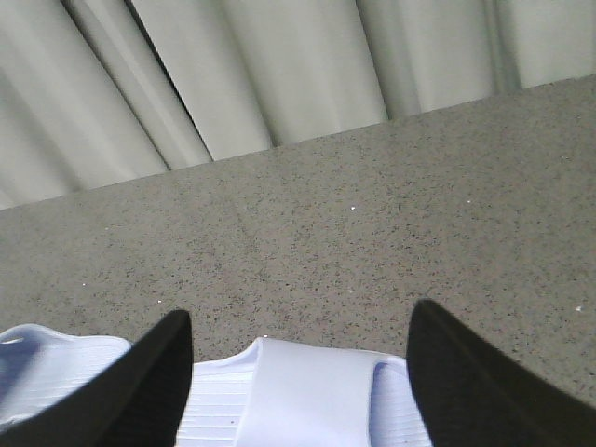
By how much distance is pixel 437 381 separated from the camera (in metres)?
0.096

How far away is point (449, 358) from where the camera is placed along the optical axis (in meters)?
0.089

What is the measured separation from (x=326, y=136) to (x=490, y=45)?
9.09 inches

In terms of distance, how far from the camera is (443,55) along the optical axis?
55.7cm

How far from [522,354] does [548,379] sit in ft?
0.074

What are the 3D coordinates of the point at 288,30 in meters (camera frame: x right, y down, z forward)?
(-0.017, -0.229, 0.573)

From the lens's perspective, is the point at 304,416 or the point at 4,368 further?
the point at 4,368

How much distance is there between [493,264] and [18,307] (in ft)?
1.725

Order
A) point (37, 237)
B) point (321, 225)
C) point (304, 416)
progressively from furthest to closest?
point (37, 237) → point (321, 225) → point (304, 416)

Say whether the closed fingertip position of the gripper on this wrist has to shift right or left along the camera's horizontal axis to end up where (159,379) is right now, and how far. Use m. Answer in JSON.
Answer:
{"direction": "left", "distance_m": 0.028}

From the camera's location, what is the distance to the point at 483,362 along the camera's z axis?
0.083 m

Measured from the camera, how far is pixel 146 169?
27.76 inches

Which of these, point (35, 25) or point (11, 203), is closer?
point (35, 25)

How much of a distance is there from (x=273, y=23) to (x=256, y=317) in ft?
1.205

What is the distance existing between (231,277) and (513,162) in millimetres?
313

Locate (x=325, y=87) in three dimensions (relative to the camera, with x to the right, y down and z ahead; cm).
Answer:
(3.1, -16.7, 60.0)

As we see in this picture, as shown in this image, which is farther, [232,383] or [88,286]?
[88,286]

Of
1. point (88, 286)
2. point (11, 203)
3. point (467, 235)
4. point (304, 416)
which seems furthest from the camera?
point (11, 203)

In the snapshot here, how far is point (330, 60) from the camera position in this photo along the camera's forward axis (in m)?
0.571

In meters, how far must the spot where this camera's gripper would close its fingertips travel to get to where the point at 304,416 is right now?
0.178

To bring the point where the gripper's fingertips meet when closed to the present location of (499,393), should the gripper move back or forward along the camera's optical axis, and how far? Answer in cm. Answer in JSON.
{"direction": "back", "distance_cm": 4.4}

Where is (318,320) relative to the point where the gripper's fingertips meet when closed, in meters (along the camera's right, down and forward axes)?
(0.013, 0.060, 0.272)

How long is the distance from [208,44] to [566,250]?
0.455m

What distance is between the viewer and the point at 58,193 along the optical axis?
2.483 feet

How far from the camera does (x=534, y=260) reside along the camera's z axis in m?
0.369

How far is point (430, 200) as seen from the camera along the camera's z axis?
1.524 ft

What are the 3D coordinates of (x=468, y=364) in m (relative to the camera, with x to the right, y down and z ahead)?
(0.030, 0.027, 0.083)
